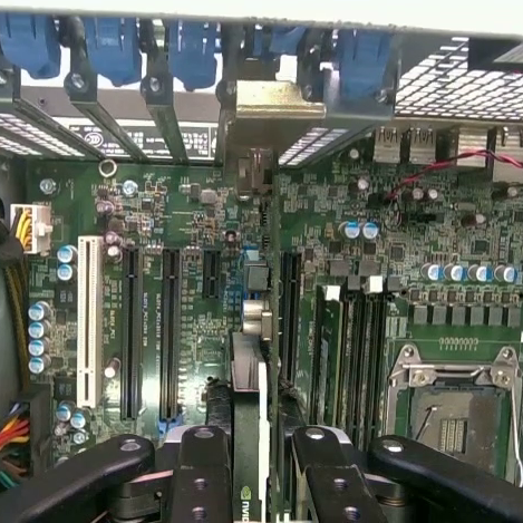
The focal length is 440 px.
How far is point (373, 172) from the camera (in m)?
0.228
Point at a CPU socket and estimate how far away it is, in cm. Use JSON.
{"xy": [455, 406], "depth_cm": 23.9}
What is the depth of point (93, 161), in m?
0.223
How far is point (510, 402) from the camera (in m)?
0.241
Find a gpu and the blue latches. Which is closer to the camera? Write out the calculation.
Gpu: pixel (249, 395), depth ≈ 13.7 cm
Blue latches: pixel (193, 44), depth ≈ 10.3 cm
Comparison: 10.3 < 13.7
Closer to the camera: blue latches
